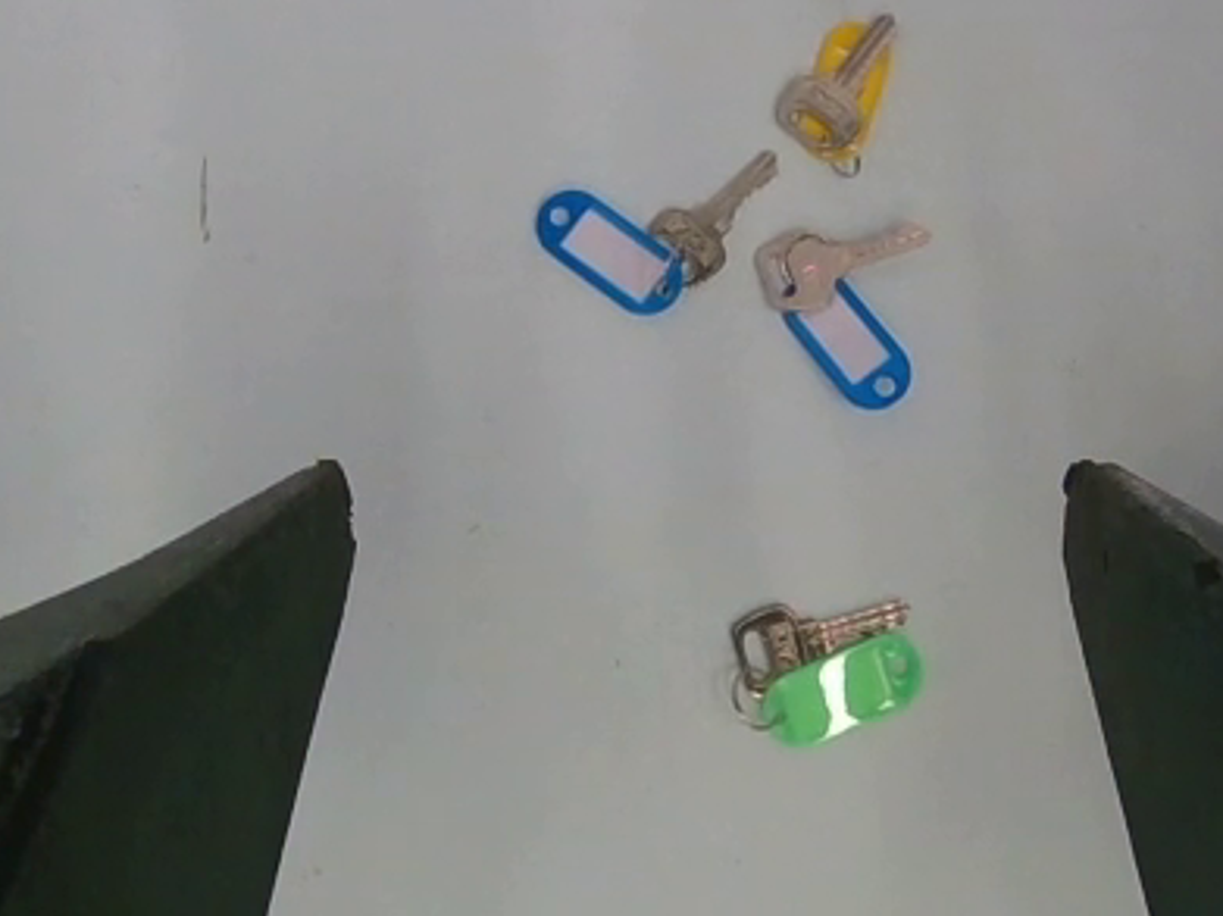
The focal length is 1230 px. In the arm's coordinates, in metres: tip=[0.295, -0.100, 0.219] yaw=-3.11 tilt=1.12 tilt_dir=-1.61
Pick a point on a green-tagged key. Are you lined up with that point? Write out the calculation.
Green-tagged key: pixel (871, 676)
Spot straight below the gripper: (612, 585)
Offset right in the image ≈ 0.075 m
Offset up in the image ≈ -0.026 m
Image right, in the arm's axes = (cos(yaw), sin(yaw)) = (cos(-3.11), sin(-3.11)) = (-1.000, -0.032)
Image up, in the arm's axes = (-sin(yaw), cos(yaw)) = (0.032, -1.000)
Move = offset right × image right + offset up × image up = 0.075 × (-1.000, -0.032) + (-0.026) × (0.032, -1.000) = (-0.076, 0.024) m
Goal = tip + move = (0.295, -0.100) + (-0.076, 0.024) = (0.219, -0.076) m
Distance to move = √((-0.076)² + 0.024²) = 0.080 m
Lined up (within 0.02 m)? 0.080 ≥ 0.02, so no
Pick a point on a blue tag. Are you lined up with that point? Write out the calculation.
Blue tag: pixel (586, 236)
Spot straight below the gripper: (612, 585)
Offset right in the image ≈ -0.009 m
Offset up in the image ≈ 0.102 m
Image right, in the arm's axes = (cos(yaw), sin(yaw)) = (cos(-3.11), sin(-3.11)) = (-1.000, -0.032)
Image up, in the arm's axes = (-sin(yaw), cos(yaw)) = (0.032, -1.000)
Move = offset right × image right + offset up × image up = -0.009 × (-1.000, -0.032) + 0.102 × (0.032, -1.000) = (0.012, -0.102) m
Goal = tip + move = (0.295, -0.100) + (0.012, -0.102) = (0.307, -0.202) m
Distance to move = √(0.012² + (-0.102)²) = 0.103 m
Lined up (within 0.02 m)? 0.103 ≥ 0.02, so no
